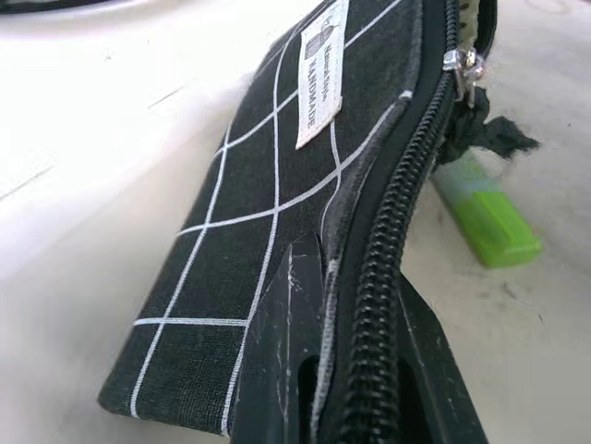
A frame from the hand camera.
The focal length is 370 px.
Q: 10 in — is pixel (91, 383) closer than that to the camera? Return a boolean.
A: True
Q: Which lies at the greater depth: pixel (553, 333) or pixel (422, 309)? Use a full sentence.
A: Between pixel (553, 333) and pixel (422, 309), the one lying at greater depth is pixel (553, 333).
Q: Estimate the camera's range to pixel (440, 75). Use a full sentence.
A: From the lens, pixel (440, 75) is about 3.3 in away.
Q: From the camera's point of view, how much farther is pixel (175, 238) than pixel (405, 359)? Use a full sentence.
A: From the camera, pixel (175, 238) is more distant than pixel (405, 359) by 3.9 in.
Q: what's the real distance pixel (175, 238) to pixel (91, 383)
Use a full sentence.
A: The real-world distance between pixel (175, 238) and pixel (91, 383) is approximately 2.5 in.
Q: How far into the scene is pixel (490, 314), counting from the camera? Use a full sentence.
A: The depth at pixel (490, 314) is 5.9 in.
